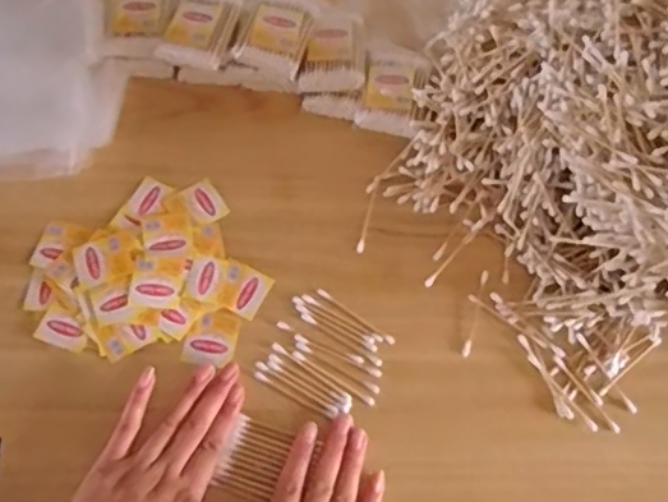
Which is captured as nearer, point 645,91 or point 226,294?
point 645,91

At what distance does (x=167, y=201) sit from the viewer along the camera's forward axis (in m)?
0.597

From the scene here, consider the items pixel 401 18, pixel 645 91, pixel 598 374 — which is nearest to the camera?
pixel 645 91

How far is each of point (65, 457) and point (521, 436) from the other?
0.335m

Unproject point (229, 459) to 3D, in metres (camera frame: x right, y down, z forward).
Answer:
(-0.075, 0.150, 0.527)

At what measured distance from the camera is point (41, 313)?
0.561 meters

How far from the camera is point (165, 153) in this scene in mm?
616

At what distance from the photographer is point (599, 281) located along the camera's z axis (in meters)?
0.554

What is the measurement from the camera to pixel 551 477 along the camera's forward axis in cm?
52.8

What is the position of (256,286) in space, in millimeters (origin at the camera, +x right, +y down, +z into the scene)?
(-62, 28, 574)

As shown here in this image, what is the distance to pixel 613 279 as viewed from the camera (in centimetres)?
55.0

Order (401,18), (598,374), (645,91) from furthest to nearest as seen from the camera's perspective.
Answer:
(401,18)
(598,374)
(645,91)

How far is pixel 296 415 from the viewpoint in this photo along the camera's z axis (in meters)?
0.540

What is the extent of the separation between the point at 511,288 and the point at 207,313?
0.244 meters

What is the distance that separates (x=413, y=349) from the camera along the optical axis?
0.561 m

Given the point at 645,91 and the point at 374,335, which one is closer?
the point at 645,91

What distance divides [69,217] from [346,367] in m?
0.258

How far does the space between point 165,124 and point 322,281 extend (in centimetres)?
19.9

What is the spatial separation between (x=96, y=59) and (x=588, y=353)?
476mm

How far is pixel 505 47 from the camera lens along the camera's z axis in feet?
1.848

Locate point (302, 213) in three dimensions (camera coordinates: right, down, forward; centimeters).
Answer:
(-2.6, -3.2, 60.0)

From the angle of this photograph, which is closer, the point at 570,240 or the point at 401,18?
the point at 570,240

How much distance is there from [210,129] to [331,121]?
107mm
